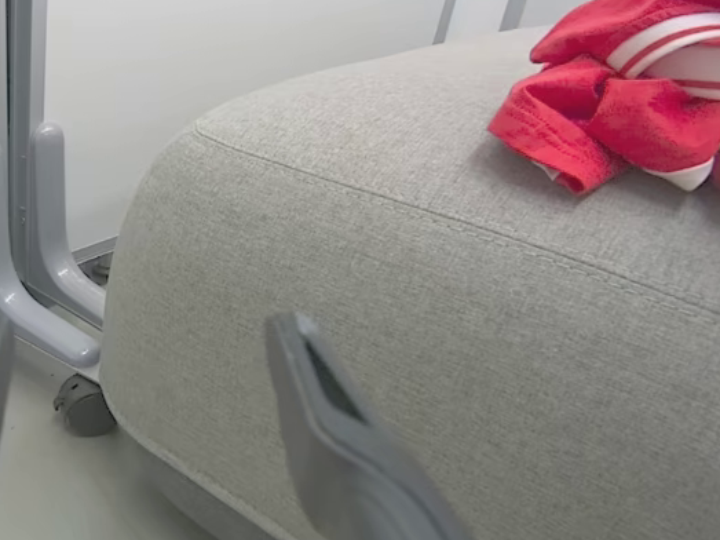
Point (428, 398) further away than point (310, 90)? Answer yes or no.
No.

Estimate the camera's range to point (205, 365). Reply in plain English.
I'd say 394 millimeters.

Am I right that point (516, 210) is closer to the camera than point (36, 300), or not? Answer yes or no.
Yes.

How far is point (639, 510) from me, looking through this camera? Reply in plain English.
I'd say 306 millimeters.

